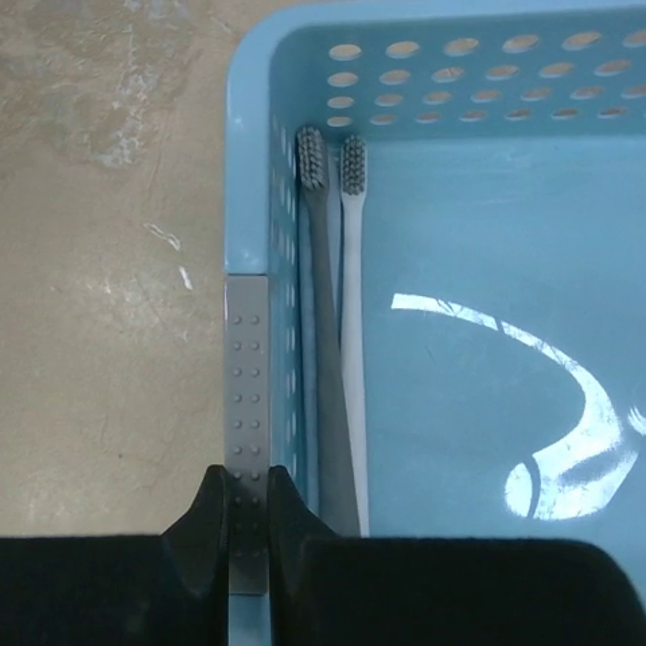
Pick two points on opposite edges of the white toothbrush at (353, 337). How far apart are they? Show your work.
True size ≈ 12.4 cm
Opposite edges: (352, 136), (355, 481)
Size in the image = sqrt((355 - 352)^2 + (481 - 136)^2) = 345 px
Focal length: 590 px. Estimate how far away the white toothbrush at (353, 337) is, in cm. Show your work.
Distance = focal length * true size / size in the image = 590 * 12.4 / 345 = 21.2 cm
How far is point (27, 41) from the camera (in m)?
0.237
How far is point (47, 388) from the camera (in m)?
0.237
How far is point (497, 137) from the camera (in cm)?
21.3
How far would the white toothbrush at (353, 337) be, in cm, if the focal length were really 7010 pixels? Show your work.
Distance = focal length * true size / size in the image = 7010 * 12.4 / 345 = 252.0 cm
